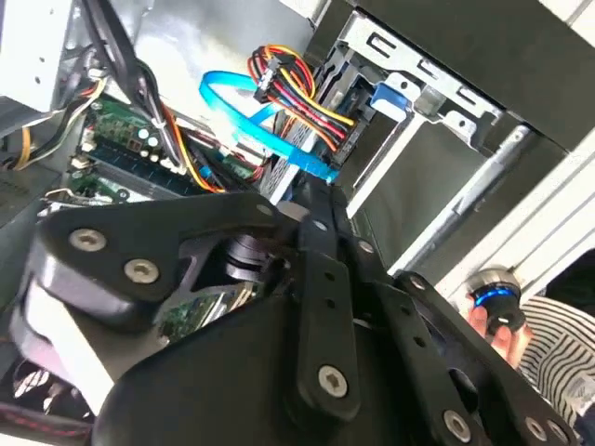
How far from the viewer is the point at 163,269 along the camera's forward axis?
0.074 metres

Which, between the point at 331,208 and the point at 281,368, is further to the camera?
the point at 331,208

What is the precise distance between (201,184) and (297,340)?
0.820 ft

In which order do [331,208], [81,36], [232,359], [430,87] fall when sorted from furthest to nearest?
[81,36] > [430,87] > [331,208] > [232,359]

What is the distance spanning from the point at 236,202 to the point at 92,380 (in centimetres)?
5.9

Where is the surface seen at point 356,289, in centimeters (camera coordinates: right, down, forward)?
(1.8, 2.0, 11.1)

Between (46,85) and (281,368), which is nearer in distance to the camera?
(281,368)

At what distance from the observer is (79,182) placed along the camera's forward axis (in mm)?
340

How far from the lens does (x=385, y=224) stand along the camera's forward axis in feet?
0.956

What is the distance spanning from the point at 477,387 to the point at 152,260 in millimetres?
86

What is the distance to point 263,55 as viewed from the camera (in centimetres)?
18.0

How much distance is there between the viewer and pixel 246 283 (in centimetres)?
10.8

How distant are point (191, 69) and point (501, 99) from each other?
0.806 feet

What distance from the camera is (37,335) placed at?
0.071m

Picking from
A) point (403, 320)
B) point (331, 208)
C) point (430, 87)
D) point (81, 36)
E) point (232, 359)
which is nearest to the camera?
point (232, 359)

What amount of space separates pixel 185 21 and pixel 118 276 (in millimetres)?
283

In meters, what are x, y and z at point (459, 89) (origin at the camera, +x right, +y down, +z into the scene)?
(0.070, -0.057, 0.157)

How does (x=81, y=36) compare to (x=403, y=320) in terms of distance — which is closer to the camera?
(x=403, y=320)

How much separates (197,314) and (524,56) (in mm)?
343

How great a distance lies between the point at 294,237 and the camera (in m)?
0.115

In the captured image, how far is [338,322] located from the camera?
7.7 cm

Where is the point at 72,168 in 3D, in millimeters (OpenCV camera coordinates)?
(-204, -48, 333)

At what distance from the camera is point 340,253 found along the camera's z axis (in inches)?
4.94
